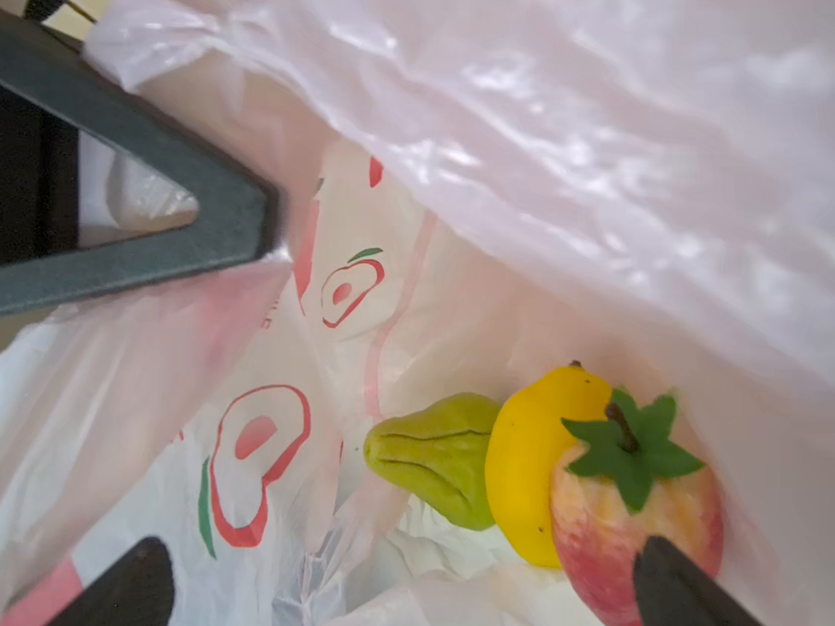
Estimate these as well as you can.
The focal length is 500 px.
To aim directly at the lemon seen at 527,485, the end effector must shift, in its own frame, down.
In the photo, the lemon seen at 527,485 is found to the right of the gripper.
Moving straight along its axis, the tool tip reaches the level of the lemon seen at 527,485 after 2.5 inches.
